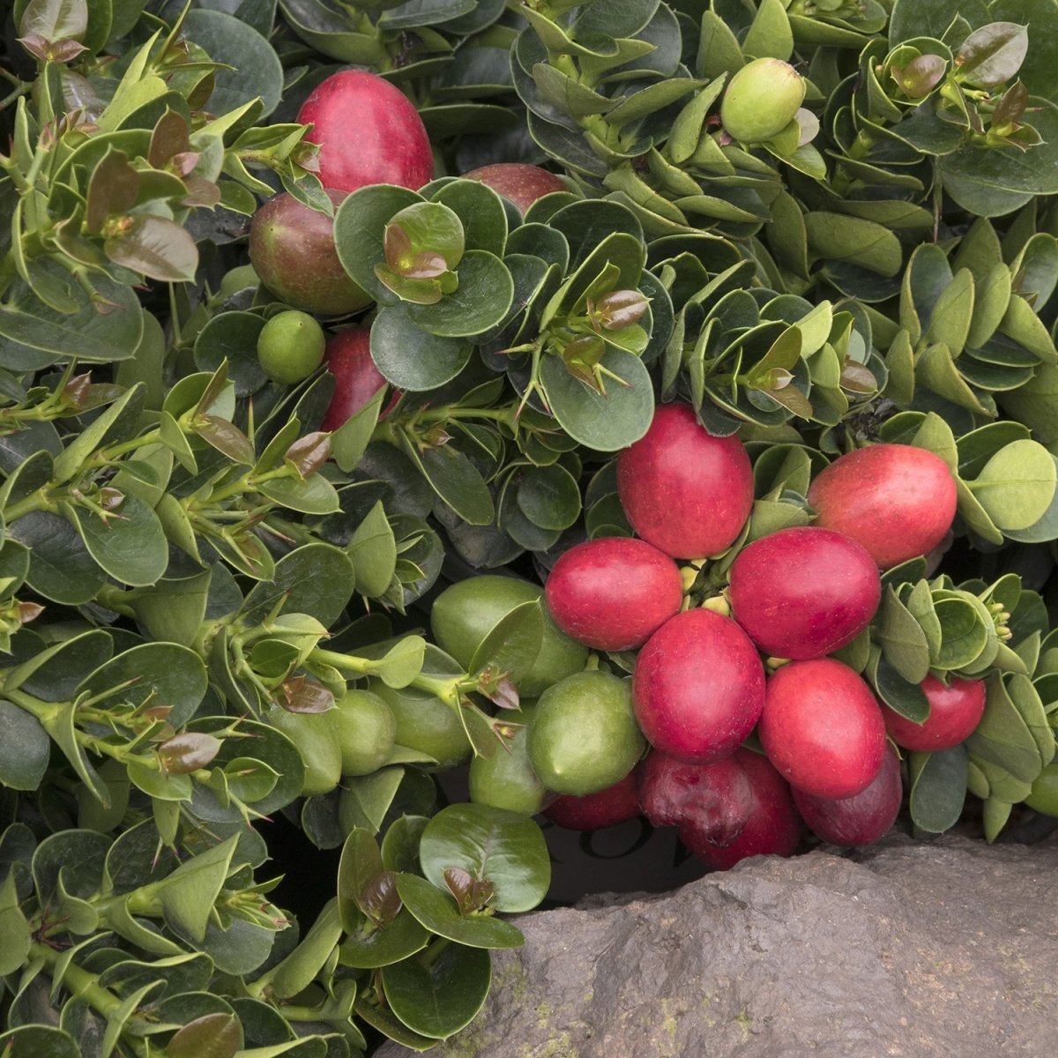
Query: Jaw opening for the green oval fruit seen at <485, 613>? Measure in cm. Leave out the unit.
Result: 2.8
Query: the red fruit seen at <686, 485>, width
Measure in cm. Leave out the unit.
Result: 3.6
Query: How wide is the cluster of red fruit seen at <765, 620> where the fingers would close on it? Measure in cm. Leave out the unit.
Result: 10.8
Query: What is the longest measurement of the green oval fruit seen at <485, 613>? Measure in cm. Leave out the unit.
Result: 4.4
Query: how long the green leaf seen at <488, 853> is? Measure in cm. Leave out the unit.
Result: 3.6
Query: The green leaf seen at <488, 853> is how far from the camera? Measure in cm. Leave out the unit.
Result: 50.6
